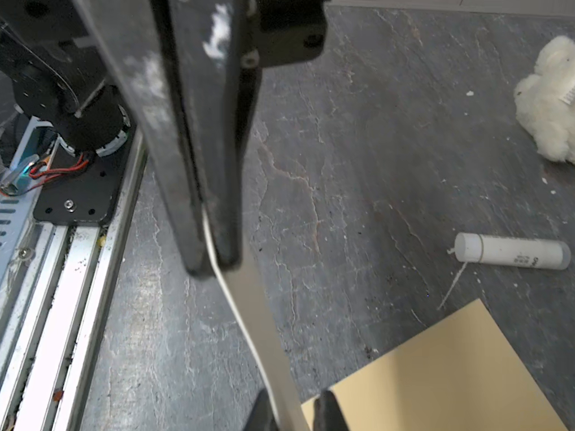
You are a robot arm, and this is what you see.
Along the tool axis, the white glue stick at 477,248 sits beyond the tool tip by 22.3 centimeters.
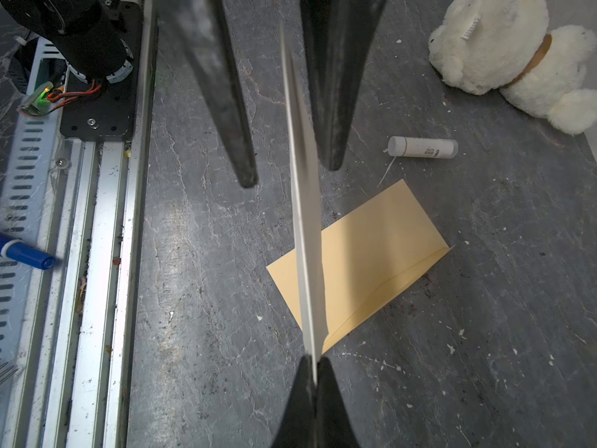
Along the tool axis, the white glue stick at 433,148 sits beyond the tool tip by 29.6 centimeters.
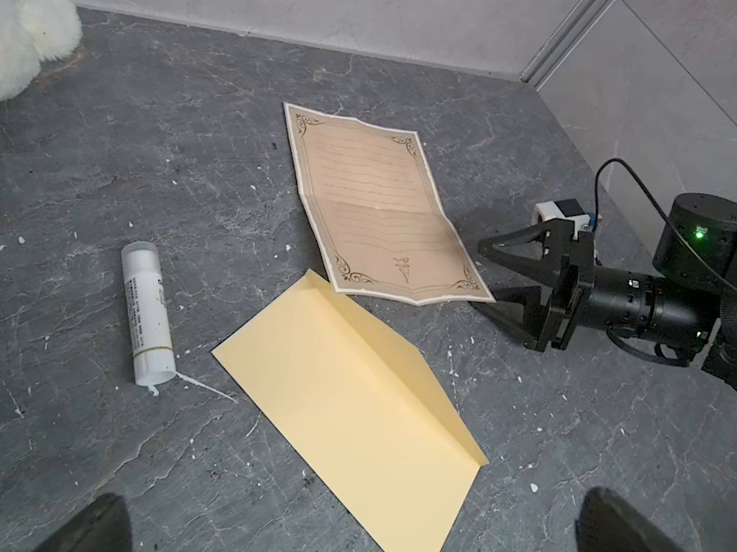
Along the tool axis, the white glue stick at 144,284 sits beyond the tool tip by 22.5 centimeters.
